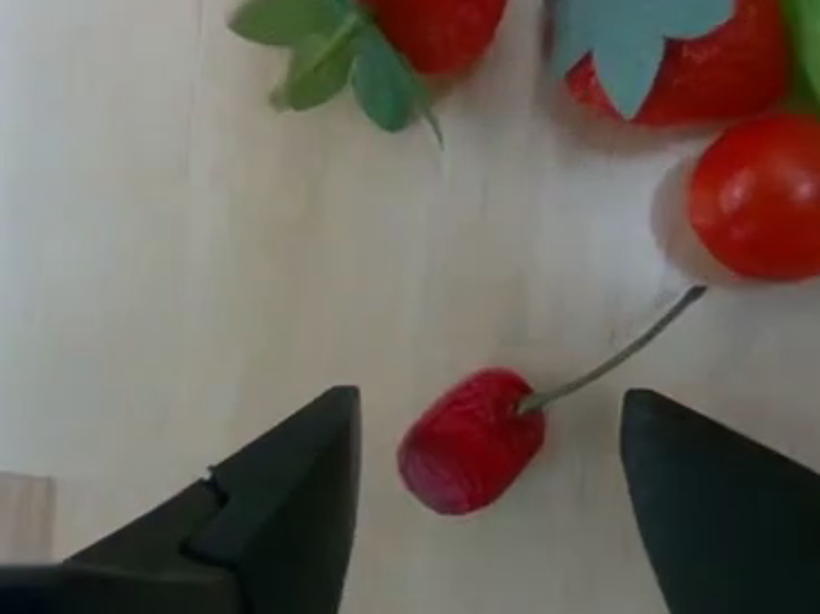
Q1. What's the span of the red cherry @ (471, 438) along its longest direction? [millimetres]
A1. 25 millimetres

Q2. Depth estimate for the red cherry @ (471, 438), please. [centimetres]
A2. 11 centimetres

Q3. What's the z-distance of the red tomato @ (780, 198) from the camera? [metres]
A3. 0.10 metres

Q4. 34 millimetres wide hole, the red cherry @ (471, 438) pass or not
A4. yes

